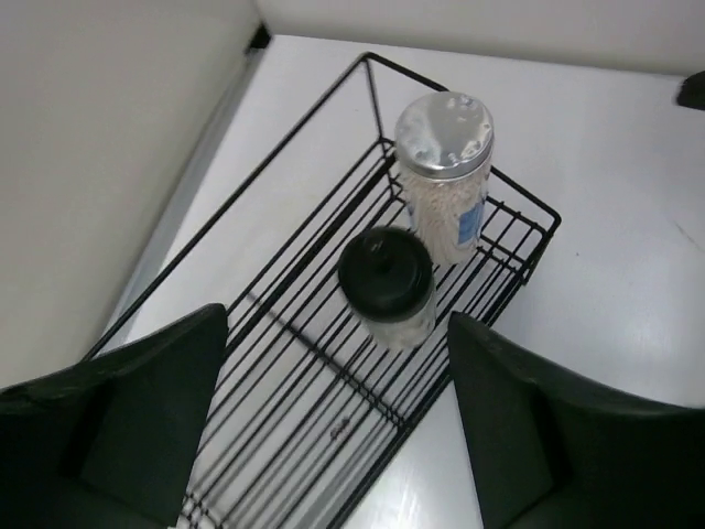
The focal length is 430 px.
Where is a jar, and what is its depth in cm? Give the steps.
Location: (446, 127)
Edges: (400, 178), (487, 178)
Size in the image = 487 - 400 = 87 px
Actual size ~ 5.5 cm
Distance from the camera = focal length * actual size / size in the image = 430 * 5.5 / 87 = 27.2 cm
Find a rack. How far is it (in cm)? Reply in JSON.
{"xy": [316, 407], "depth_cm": 49.6}
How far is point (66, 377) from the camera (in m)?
0.077
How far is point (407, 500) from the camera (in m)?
0.448
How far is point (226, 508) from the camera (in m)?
0.476
